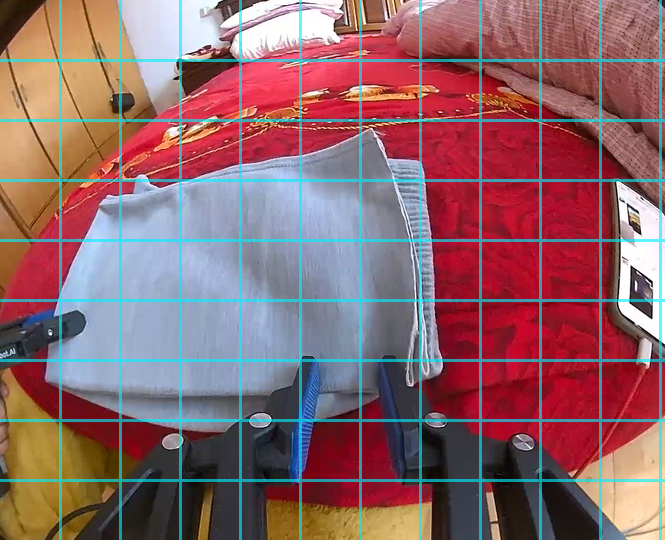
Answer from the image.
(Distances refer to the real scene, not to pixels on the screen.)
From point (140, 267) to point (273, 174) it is 11.9 centimeters.
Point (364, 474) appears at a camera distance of 9.8 centimeters.
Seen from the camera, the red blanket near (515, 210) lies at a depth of 16.4 centimeters.
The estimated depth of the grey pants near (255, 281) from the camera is 14.8 centimeters.
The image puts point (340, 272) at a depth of 13.6 centimeters.
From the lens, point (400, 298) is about 11.9 centimeters away.
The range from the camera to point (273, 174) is 18.1 centimeters.
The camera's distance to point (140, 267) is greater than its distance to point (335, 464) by 8.1 centimeters.
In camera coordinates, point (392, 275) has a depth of 12.5 centimeters.
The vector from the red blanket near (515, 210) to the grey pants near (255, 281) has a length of 16.8 centimeters.
